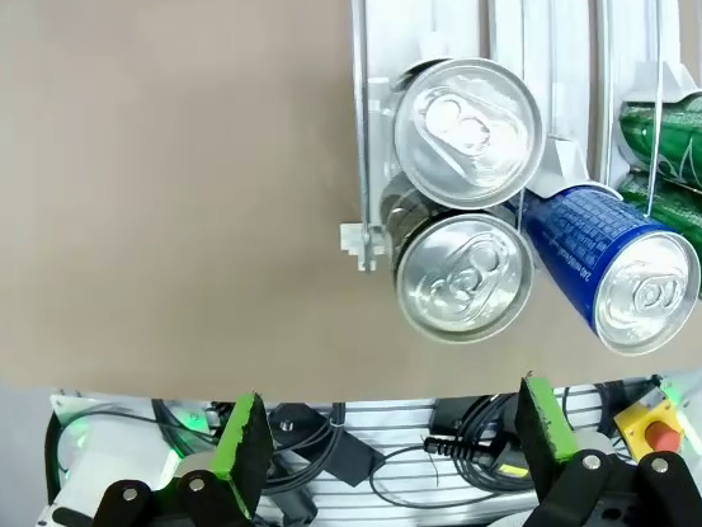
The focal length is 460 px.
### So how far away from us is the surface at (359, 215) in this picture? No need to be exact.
0.29 m.

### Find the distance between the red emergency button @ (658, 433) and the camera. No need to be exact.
0.43 m.

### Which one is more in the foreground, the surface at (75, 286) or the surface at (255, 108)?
The surface at (255, 108).

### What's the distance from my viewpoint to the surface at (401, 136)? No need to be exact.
0.15 m.

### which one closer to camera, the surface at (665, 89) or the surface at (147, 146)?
The surface at (665, 89).

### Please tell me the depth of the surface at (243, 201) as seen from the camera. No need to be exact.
0.28 m.

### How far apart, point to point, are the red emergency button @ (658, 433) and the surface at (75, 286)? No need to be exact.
0.61 m.

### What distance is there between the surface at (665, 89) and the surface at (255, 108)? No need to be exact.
0.25 m.

